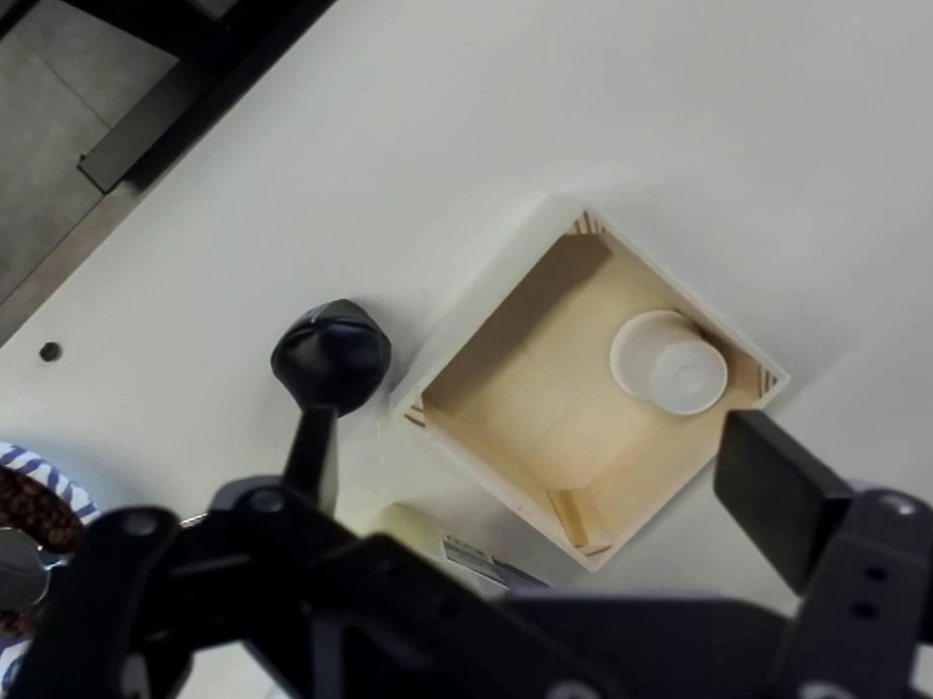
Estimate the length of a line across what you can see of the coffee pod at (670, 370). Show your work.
Actual size ≈ 6.3 cm
Edge pixels: (624, 324), (709, 408)
Size in the image = √((709 − 624)² + (408 − 324)²) = 120 px
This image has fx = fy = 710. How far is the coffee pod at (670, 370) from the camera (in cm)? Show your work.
Depth = focal length × actual size ÷ size in the image = 710 × 6.3 ÷ 120 = 37.3 cm
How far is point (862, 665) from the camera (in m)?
0.07
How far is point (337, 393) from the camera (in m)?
0.35
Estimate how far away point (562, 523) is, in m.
0.37
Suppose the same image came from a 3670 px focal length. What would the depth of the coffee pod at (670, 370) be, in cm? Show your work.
Depth = focal length × actual size ÷ size in the image = 3670 × 6.3 ÷ 120 = 192.7 cm
